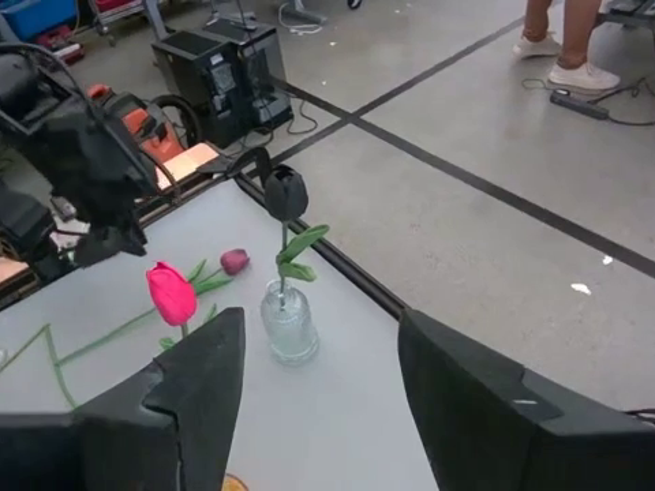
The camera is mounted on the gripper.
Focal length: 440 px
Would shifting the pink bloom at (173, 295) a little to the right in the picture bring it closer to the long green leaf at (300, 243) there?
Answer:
Yes
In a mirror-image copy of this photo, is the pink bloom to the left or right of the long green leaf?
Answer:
Right
